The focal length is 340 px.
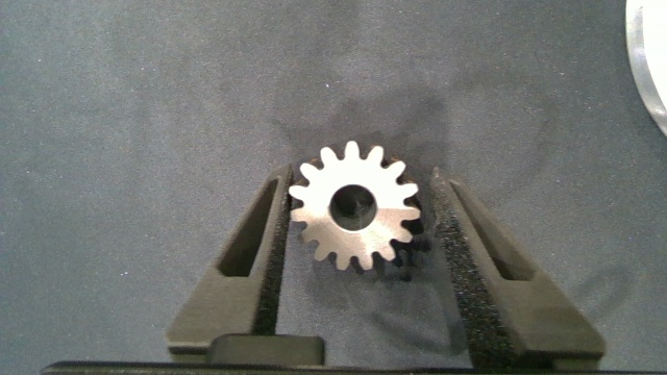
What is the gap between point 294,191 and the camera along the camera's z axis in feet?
0.34

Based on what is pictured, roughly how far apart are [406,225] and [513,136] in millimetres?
52

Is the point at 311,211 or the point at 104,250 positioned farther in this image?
the point at 104,250

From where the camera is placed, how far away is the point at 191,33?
0.13 meters

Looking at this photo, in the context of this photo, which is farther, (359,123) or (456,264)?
(359,123)

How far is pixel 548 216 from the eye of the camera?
0.13 metres

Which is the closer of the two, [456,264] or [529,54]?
[456,264]

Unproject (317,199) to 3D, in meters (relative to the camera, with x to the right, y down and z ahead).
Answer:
(-0.005, 0.004, 0.103)

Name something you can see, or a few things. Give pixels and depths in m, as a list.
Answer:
- smaller gear [354,208]: 0.126 m
- black mat [124,94]: 0.131 m

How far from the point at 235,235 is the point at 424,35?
0.314 ft

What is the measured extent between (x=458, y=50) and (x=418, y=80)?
0.02 m

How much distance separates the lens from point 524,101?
0.12 m

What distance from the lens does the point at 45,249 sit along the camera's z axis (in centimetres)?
14.4

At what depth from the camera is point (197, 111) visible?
0.13 meters

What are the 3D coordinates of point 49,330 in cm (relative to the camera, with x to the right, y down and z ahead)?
(-12.7, 6.4, 15.0)

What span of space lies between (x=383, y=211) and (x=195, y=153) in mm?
79

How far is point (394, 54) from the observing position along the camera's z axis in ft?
0.41

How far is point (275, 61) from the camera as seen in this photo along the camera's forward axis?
0.13 metres
